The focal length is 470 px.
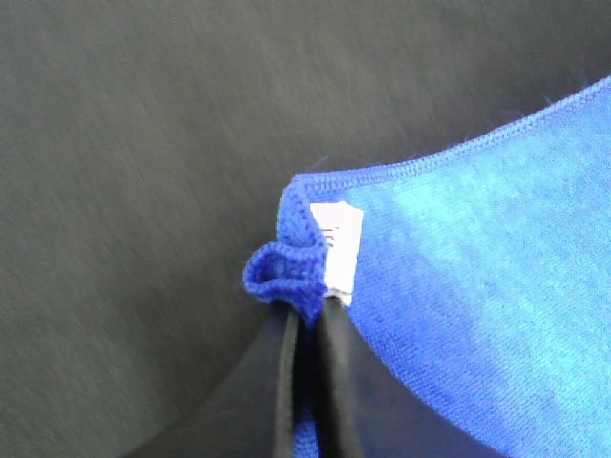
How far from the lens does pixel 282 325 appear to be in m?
0.10

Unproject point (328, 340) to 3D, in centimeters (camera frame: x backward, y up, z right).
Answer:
(-9.4, -2.6, 0.5)

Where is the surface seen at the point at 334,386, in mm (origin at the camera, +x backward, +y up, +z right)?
(-80, -30, 5)

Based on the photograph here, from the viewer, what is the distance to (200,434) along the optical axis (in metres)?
0.06

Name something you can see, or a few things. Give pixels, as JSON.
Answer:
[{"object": "small white tag", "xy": [336, 250]}]

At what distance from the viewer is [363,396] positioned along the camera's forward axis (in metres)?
0.07

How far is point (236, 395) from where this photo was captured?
0.247 ft

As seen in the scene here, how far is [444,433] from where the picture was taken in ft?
0.21

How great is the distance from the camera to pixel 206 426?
66 millimetres

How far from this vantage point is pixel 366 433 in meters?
0.06

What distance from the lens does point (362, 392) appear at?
0.08 m
